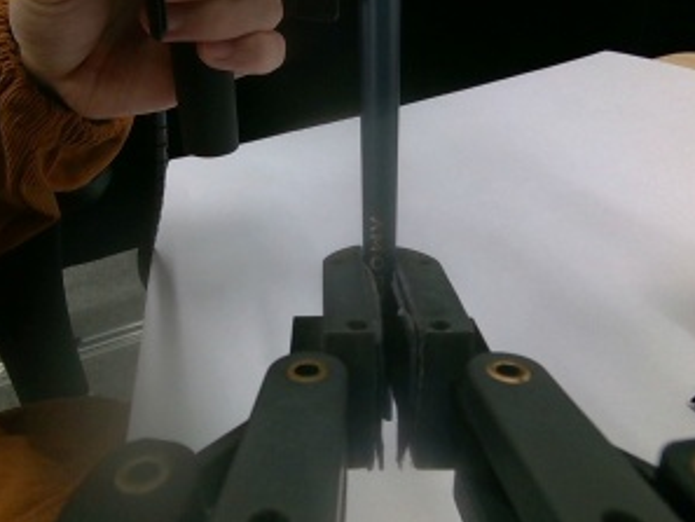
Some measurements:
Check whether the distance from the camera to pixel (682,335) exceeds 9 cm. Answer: yes
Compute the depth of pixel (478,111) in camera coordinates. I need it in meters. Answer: About 0.482 m.
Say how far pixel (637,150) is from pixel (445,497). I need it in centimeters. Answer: 30.1 cm
